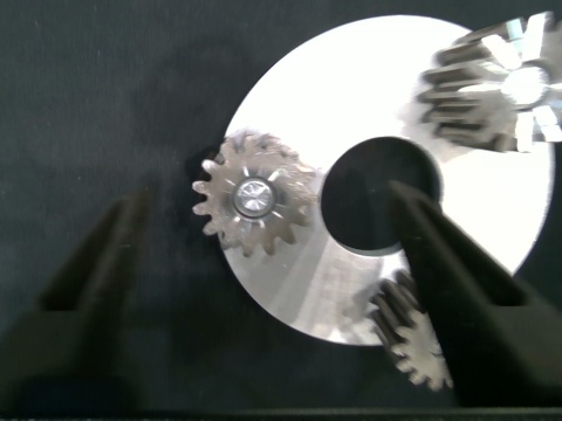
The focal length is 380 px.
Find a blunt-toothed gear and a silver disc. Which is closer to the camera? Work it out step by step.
Blunt-toothed gear: pixel (505, 94), depth ≈ 11.7 cm
Silver disc: pixel (331, 99), depth ≈ 14.4 cm
Compare the depths: 11.7 < 14.4
Closer to the camera: blunt-toothed gear
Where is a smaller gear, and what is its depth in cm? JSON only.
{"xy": [404, 329], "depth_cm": 14.4}
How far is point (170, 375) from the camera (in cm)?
18.8
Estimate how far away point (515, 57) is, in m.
0.114
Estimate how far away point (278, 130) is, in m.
0.147
